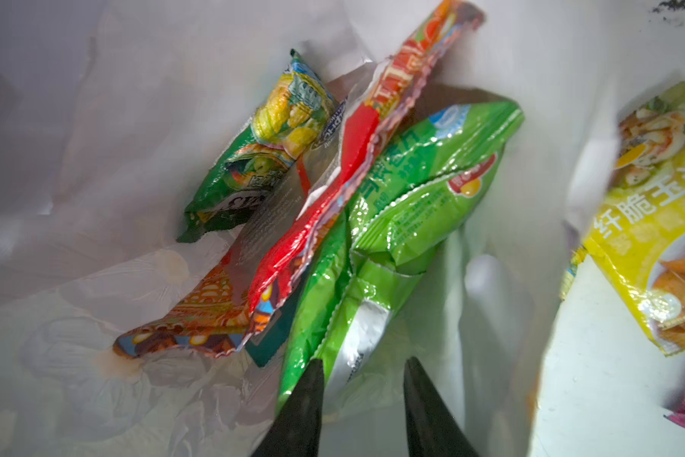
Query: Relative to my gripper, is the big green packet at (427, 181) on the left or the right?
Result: Right
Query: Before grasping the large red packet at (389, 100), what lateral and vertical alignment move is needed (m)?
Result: Right by 0.011 m and up by 0.083 m
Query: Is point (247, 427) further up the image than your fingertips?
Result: No
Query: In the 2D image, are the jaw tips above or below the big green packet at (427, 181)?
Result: Below
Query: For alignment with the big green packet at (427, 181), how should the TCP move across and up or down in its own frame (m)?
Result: Right by 0.028 m and up by 0.054 m
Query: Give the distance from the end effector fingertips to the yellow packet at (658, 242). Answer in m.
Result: Approx. 0.227 m
